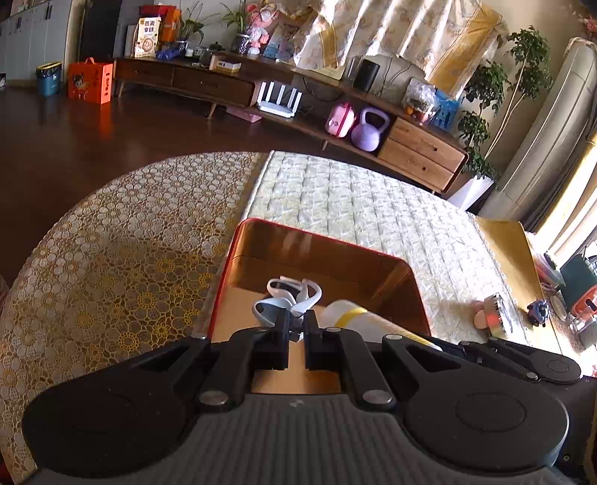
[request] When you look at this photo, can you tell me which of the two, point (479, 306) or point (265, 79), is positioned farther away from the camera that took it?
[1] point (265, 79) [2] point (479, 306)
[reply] 1
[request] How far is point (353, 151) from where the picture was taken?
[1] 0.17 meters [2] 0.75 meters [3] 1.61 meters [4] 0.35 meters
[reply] 3
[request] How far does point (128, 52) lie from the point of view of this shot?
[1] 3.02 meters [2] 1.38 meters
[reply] 2
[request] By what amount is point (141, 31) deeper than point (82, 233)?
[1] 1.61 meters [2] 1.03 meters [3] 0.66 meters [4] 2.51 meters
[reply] 2
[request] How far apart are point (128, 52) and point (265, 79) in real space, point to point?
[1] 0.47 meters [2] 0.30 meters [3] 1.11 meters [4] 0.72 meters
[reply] 3
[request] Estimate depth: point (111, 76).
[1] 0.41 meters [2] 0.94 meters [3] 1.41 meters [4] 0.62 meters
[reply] 3
